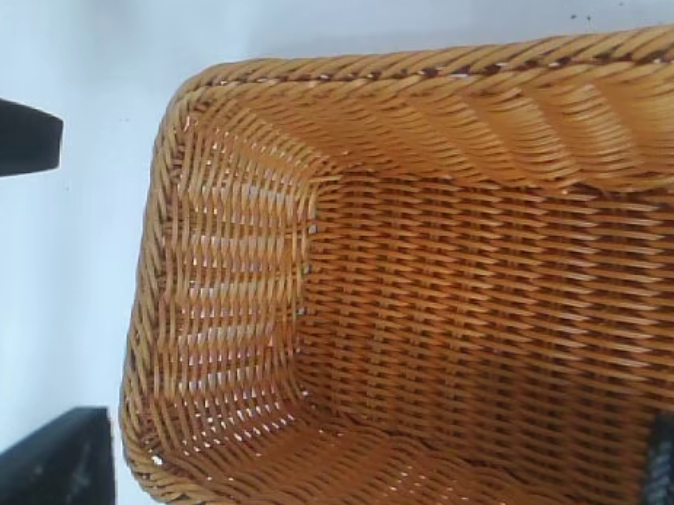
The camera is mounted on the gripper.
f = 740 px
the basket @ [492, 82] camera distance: 23.8 centimeters
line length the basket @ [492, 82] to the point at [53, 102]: 41.4 centimeters
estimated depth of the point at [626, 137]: 24.6 centimeters
